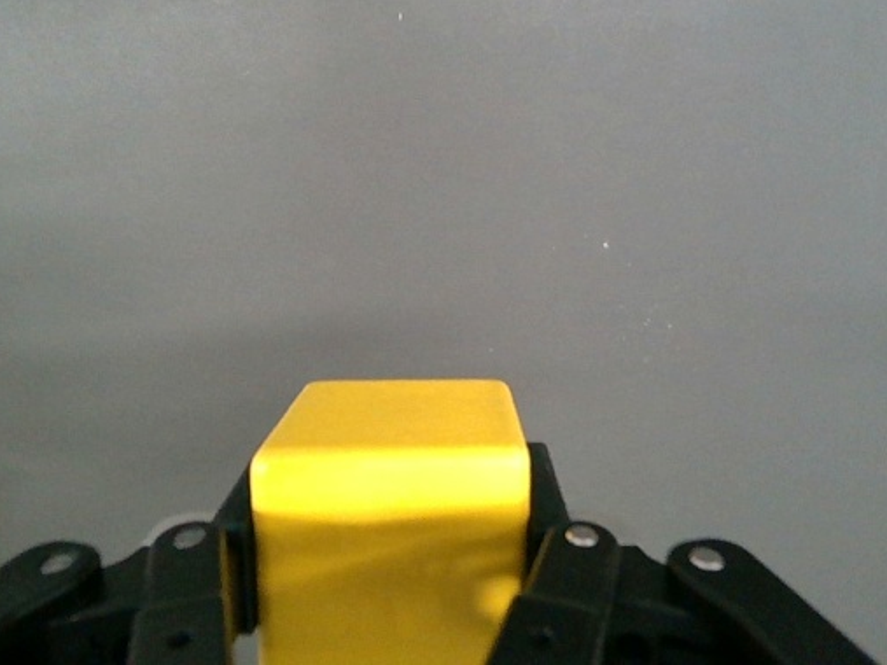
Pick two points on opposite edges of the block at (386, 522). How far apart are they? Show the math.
Actual span ~ 5.1 cm
Endpoints: (252, 522), (529, 522)
Span in pixels = 529 - 252 = 277 px
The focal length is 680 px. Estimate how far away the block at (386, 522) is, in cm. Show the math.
Depth = focal length * actual span / span in pixels = 680 * 5.1 / 277 = 12.5 cm
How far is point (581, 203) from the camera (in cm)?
53.2
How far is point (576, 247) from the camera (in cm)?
53.9
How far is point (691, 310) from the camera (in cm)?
54.6
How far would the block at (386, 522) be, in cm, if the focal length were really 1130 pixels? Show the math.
Depth = focal length * actual span / span in pixels = 1130 * 5.1 / 277 = 20.8 cm
